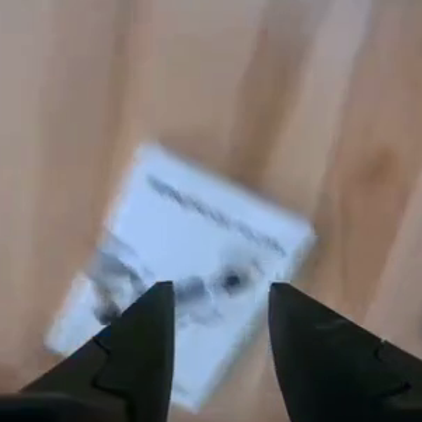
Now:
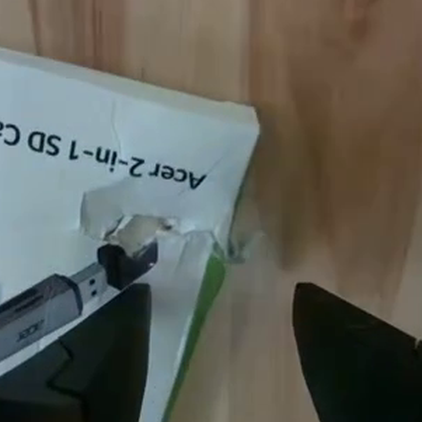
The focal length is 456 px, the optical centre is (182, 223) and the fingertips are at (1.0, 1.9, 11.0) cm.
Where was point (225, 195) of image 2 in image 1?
[289, 262]
